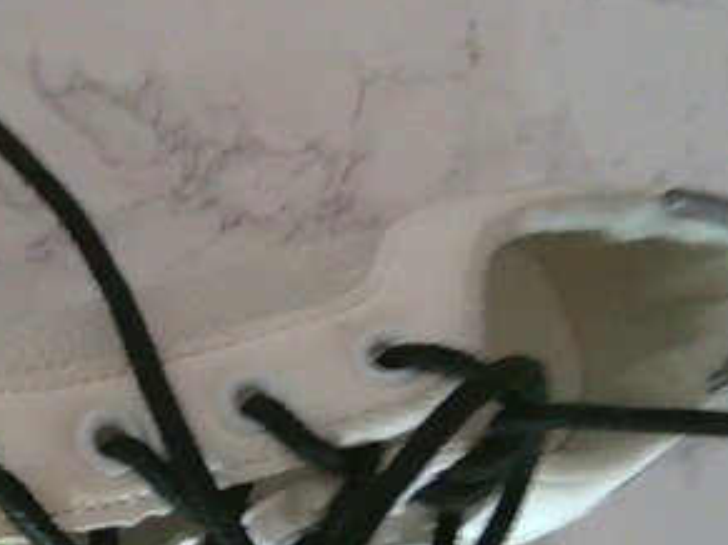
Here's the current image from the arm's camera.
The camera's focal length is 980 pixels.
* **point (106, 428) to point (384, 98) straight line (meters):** 0.163
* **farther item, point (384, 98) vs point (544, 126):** point (544, 126)
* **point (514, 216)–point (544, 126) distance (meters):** 0.147
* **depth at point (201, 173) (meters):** 0.219
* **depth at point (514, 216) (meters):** 0.172
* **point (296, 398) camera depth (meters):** 0.128
